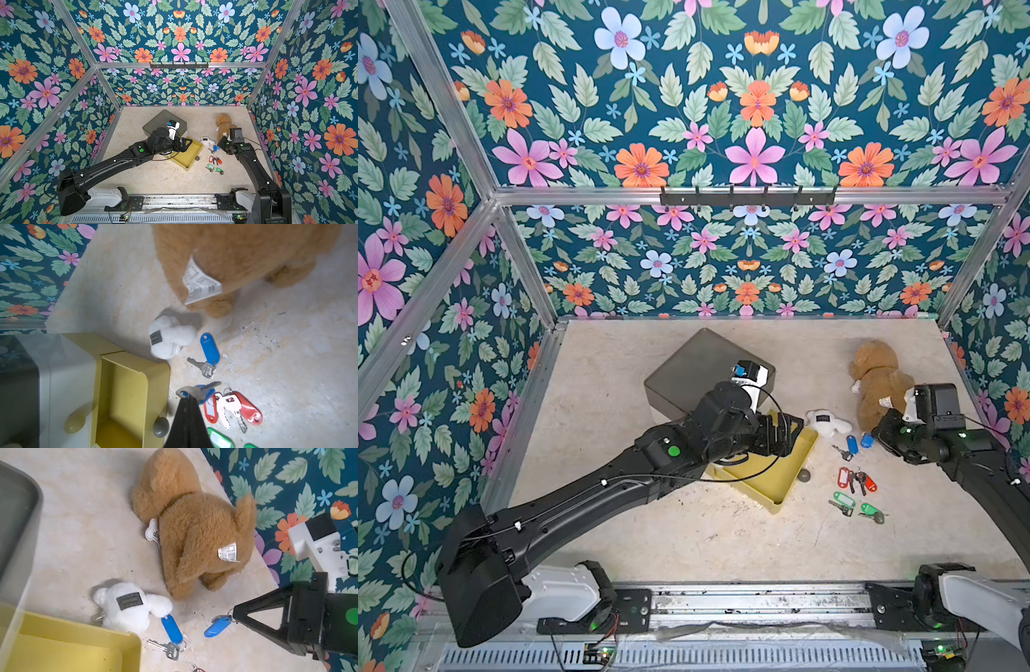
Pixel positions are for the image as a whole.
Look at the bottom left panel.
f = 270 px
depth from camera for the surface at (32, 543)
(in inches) 6 inches.
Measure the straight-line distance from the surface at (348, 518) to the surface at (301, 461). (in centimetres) 15 centimetres.
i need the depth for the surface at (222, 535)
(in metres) 0.37 metres.
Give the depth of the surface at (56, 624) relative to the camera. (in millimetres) 277 millimetres.
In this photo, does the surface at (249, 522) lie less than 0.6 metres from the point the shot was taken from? Yep.
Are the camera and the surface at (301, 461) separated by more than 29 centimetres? Yep.
